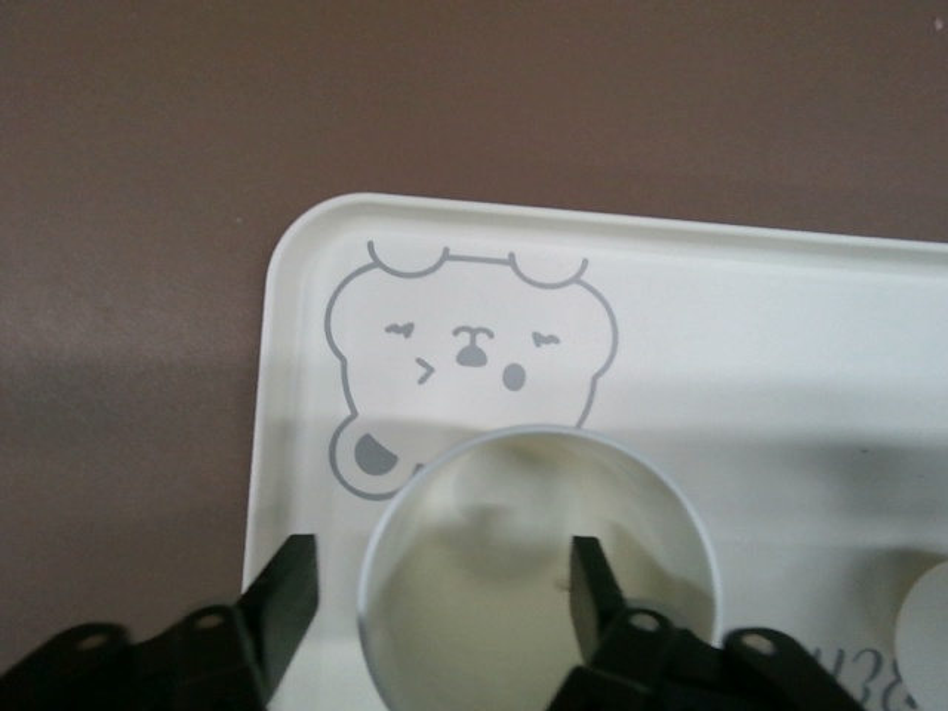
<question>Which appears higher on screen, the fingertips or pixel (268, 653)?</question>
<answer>The fingertips</answer>
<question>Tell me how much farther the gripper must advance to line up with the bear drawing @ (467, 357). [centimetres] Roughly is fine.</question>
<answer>About 4 cm</answer>
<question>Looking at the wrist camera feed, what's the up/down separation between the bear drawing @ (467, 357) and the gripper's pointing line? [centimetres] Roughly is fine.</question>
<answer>Up: 6 cm</answer>
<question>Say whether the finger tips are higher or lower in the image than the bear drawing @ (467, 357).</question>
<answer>Lower</answer>
